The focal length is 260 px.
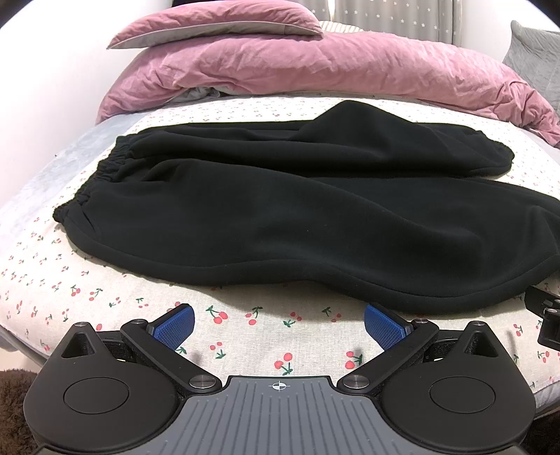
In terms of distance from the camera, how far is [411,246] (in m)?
0.197

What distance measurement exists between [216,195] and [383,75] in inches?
22.70

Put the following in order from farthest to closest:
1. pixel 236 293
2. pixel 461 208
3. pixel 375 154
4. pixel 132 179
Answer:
1. pixel 132 179
2. pixel 375 154
3. pixel 461 208
4. pixel 236 293

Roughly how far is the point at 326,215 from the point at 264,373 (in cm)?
13.4

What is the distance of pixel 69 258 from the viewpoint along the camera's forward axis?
22.8cm

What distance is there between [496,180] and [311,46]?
1.777ft

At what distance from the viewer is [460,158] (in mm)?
285

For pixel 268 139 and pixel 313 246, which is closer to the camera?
pixel 313 246

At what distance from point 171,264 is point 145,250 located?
0.038 metres

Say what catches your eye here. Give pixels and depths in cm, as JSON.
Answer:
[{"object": "cherry-print bed sheet", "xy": [104, 298], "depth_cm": 19.3}, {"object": "pink duvet", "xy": [333, 66], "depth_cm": 53.4}]

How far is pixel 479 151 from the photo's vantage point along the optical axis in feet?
1.108

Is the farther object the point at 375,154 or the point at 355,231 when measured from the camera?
the point at 375,154

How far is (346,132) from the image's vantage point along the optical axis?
0.323 m

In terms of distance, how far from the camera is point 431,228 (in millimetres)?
224

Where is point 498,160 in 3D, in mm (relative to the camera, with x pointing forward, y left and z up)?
(322, -381, 141)

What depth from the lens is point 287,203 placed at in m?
0.225

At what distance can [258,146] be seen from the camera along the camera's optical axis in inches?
11.63

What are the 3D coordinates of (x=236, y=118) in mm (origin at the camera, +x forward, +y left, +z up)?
(483, 92, 248)
